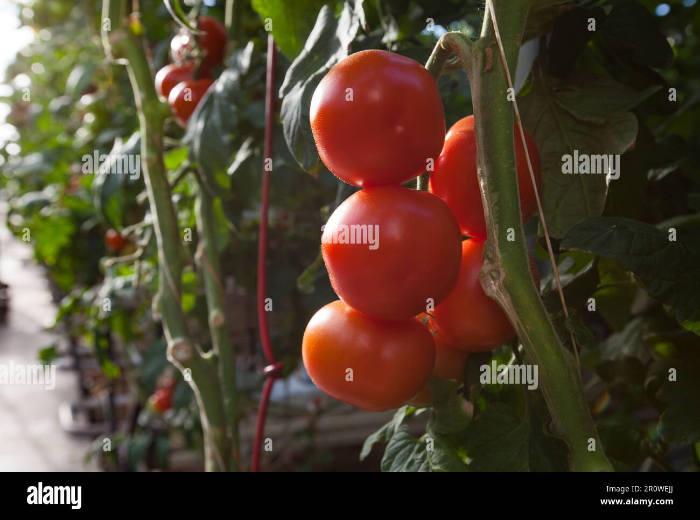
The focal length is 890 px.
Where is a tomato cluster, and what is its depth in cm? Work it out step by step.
Location: (399, 238)
Opposite edges: (397, 56), (403, 403)
Span in pixels = sqrt((403 - 397)^2 + (403 - 56)^2) = 347 px
Real span ≈ 18.8 cm
Distance from the camera = focal length * real span / span in pixels = 890 * 18.8 / 347 = 48.2 cm
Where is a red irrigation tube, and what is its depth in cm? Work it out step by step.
Location: (261, 262)
Opposite edges: (258, 469), (268, 34)
Span in pixels = sqrt((268 - 258)^2 + (469 - 34)^2) = 435 px
Real span ≈ 31.4 cm
Distance from the camera = focal length * real span / span in pixels = 890 * 31.4 / 435 = 64.2 cm
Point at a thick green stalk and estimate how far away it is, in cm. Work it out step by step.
Location: (217, 318)
Opposite edges: (201, 186), (238, 470)
Span in pixels = sqrt((238 - 201)^2 + (470 - 186)^2) = 286 px
Real span ≈ 26.7 cm
Distance from the camera = focal length * real span / span in pixels = 890 * 26.7 / 286 = 83.1 cm
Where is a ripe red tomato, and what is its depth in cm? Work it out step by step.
Location: (391, 251)
Opposite edges: (322, 253), (459, 250)
Span in pixels = sqrt((459 - 322)^2 + (253 - 250)^2) = 137 px
Real span ≈ 7.2 cm
Distance from the camera = focal length * real span / span in pixels = 890 * 7.2 / 137 = 46.8 cm
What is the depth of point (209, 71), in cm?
86.1
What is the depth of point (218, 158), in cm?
70.9
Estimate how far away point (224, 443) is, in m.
0.768
